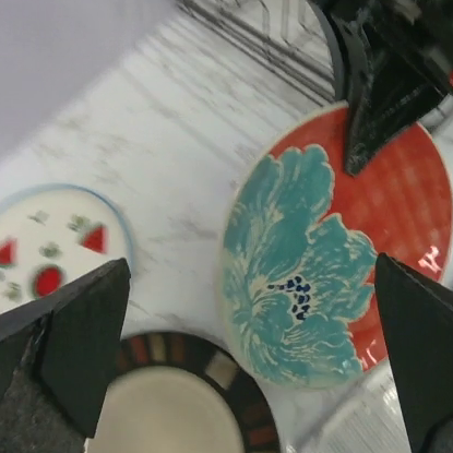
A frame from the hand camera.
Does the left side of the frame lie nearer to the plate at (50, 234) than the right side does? yes
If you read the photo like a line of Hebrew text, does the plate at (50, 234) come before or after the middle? after
